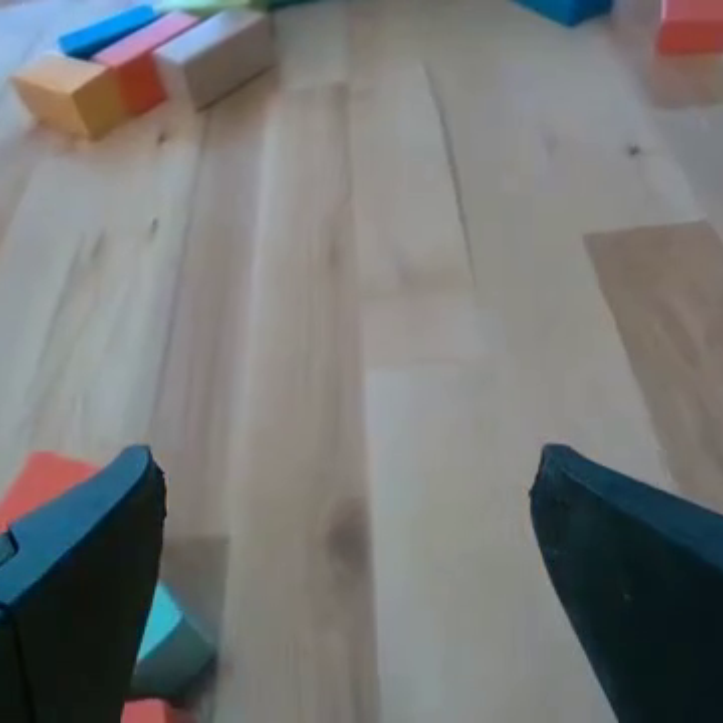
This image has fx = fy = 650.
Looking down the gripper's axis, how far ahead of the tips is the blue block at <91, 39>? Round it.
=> 0.33 m
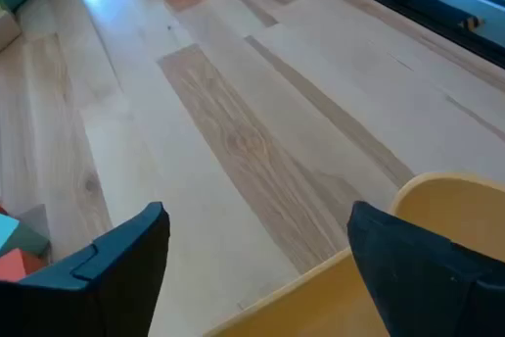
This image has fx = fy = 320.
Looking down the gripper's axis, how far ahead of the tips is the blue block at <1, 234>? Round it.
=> 0.07 m
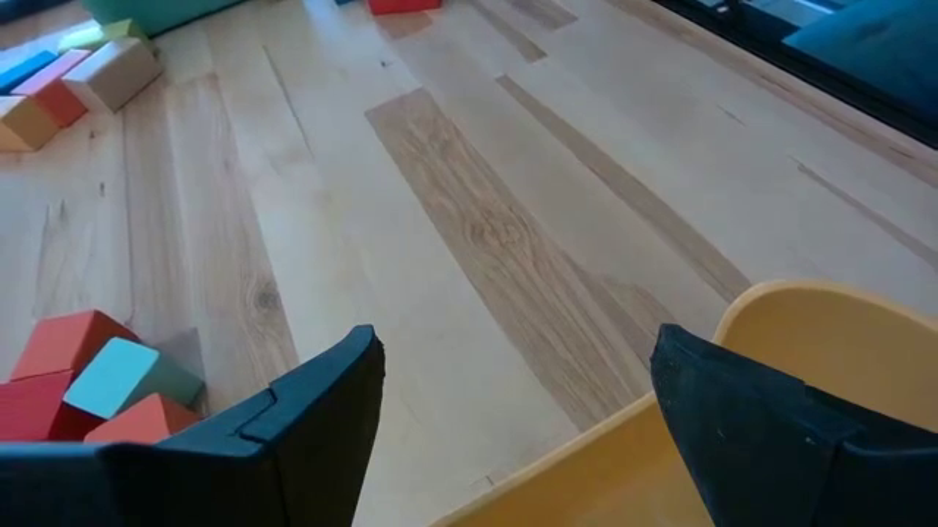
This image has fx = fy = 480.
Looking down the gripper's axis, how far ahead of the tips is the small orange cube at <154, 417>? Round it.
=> 0.05 m
